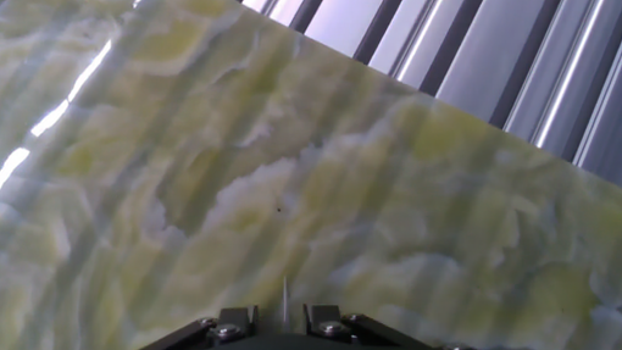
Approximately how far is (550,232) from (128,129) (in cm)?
22.0

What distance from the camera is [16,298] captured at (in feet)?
0.87

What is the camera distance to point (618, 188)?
0.28 metres

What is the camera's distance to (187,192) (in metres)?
0.28

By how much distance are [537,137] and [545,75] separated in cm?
3.6

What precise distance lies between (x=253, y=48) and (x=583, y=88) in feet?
0.58

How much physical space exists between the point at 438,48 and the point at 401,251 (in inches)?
4.44

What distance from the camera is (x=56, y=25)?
298 mm

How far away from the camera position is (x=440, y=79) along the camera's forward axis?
0.30m

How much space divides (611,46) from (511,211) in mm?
110

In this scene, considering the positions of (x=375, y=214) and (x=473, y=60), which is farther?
(x=473, y=60)

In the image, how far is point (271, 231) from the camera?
0.904 feet

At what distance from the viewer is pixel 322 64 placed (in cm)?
29.6

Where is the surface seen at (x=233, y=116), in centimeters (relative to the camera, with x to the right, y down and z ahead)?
(-4.1, -3.1, 28.8)

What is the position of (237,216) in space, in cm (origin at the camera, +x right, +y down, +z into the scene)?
(-3.7, 2.1, 27.7)

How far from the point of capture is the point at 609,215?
0.28 m

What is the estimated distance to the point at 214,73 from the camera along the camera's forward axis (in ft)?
0.96

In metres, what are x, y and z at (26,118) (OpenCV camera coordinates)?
(-0.150, -0.029, 0.285)

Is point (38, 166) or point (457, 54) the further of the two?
point (457, 54)

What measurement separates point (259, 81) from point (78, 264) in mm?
130
